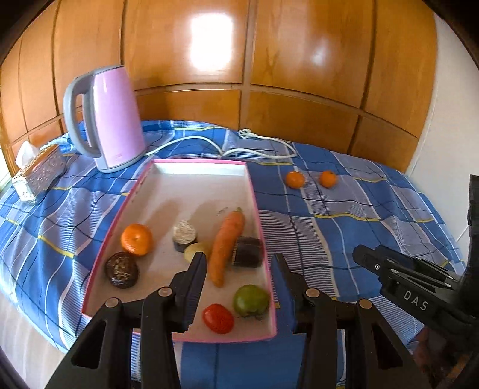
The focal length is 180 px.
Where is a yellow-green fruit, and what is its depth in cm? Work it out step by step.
Position in the image: (200, 246)
Edge pixels: (183, 254), (209, 250)
Apparent size = sqrt((209 - 183)**2 + (254 - 250)**2) = 26 px
Real size ~ 3.0 cm
Depth = focal length * real size / apparent size = 180 * 3.0 / 26 = 20.8 cm
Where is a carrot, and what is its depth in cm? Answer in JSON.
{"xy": [233, 223], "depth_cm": 22.4}
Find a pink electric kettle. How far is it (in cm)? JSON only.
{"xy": [115, 138], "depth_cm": 31.0}
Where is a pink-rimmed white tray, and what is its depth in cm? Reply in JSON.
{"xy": [173, 191], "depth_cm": 30.5}
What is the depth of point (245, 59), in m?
0.378
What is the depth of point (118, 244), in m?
0.197
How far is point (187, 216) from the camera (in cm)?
26.3
